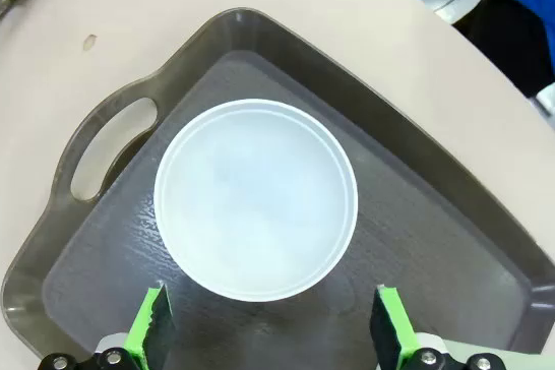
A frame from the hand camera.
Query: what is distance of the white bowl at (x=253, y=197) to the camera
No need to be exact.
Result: roughly 0.24 meters
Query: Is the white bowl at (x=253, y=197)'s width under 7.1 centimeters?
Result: no
